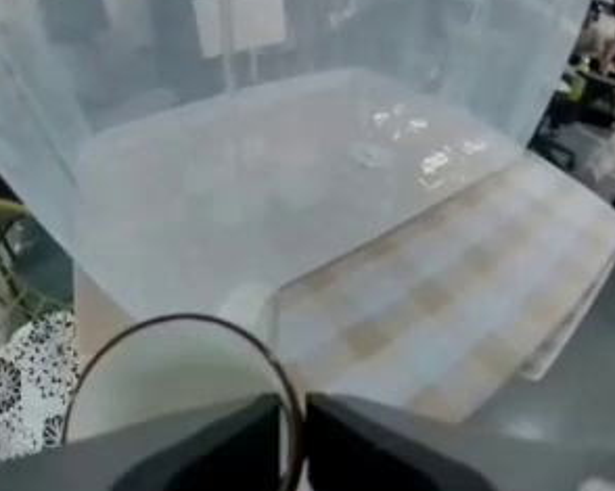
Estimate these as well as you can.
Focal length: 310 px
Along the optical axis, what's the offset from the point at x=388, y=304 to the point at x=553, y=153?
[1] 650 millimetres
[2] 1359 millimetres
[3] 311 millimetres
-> 2
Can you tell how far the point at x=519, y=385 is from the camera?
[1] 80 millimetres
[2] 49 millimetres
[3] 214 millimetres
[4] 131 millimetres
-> 3
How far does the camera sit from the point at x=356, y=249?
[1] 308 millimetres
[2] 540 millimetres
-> 1
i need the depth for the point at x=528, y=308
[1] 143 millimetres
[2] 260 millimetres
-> 2
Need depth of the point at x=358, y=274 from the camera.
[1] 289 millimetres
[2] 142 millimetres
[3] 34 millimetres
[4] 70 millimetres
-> 1
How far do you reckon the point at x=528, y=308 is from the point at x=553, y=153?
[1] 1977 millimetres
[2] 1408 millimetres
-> 1
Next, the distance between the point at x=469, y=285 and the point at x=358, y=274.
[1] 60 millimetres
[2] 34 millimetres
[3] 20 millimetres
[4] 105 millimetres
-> 4
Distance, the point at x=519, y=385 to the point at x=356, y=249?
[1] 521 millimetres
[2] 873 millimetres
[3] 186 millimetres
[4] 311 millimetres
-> 3
